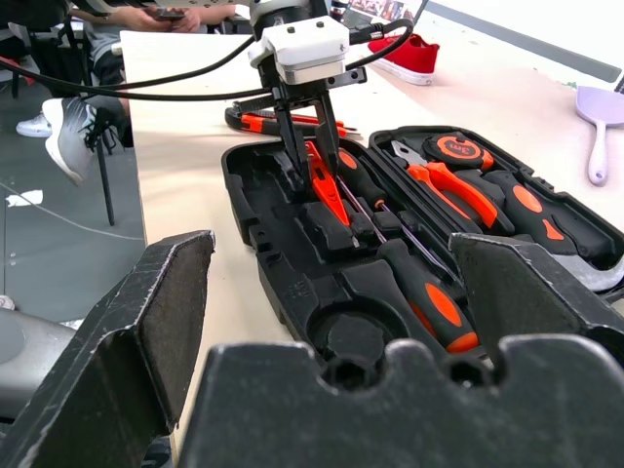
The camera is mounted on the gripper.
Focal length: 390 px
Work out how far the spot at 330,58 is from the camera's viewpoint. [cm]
24.5 cm
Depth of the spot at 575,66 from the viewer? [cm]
76.4 cm
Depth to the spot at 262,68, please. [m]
0.288 m
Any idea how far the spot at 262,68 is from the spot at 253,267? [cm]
14.9 cm
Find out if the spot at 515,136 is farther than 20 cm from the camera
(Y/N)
Y
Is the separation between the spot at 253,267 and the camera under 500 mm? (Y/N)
Y
